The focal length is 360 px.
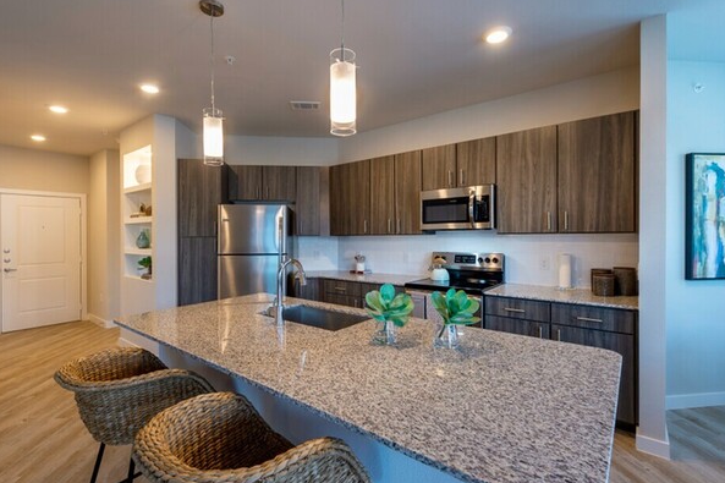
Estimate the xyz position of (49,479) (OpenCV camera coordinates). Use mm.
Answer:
(-1737, 1325, 2066)

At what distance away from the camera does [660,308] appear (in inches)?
82.9

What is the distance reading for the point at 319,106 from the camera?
3.62 metres

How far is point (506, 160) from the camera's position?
3.12m

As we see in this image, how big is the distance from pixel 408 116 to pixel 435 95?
0.62m

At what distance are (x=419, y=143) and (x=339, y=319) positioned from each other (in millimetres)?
2582

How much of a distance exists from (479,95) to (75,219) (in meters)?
6.15

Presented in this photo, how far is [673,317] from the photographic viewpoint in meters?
2.74

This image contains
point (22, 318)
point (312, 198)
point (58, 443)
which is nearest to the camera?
point (58, 443)

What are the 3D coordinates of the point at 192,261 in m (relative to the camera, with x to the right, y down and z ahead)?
(-1.84, 0.21, 3.99)

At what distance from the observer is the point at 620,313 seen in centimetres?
233

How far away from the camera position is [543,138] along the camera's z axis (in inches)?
115

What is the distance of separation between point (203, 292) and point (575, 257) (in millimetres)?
3681

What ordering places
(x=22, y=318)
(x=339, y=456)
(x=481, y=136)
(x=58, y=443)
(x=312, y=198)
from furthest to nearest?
(x=22, y=318)
(x=312, y=198)
(x=481, y=136)
(x=58, y=443)
(x=339, y=456)

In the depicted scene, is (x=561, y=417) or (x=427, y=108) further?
(x=427, y=108)

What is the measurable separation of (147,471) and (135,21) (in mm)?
2463

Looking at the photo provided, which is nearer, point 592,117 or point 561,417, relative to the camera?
point 561,417

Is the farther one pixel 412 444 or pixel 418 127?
pixel 418 127

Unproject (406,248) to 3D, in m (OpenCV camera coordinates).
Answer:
(0.51, 0.08, 4.15)

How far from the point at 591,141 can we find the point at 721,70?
120cm

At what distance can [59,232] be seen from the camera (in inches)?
221

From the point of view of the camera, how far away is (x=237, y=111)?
12.4ft

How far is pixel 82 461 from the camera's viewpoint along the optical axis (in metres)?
2.23
